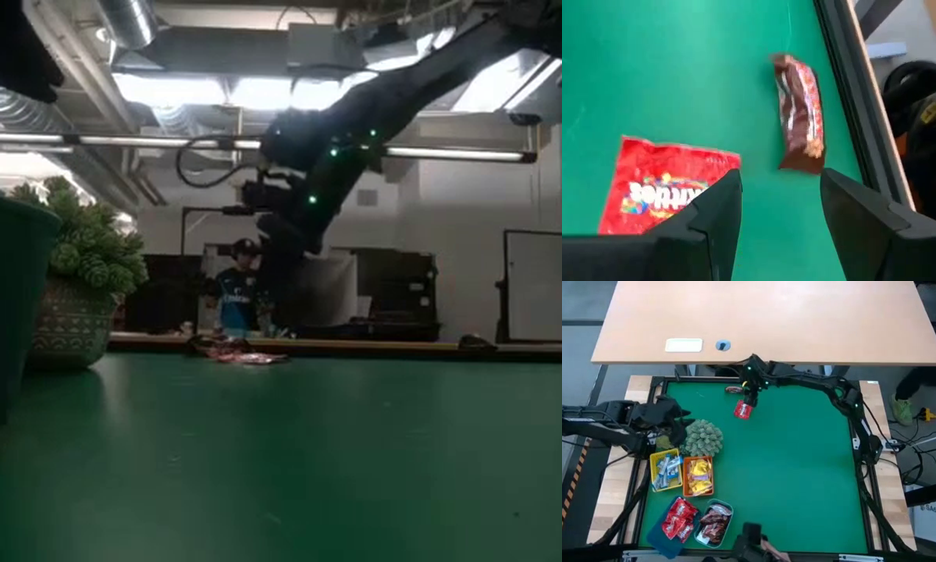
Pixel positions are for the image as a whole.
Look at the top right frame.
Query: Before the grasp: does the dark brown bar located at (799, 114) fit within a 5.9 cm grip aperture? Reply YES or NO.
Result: YES
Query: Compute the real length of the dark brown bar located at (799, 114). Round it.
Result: 8 cm or so.
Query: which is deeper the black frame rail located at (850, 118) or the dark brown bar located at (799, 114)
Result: Probably the black frame rail.
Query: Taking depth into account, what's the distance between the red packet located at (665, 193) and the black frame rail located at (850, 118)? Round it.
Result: Approximately 15 cm.
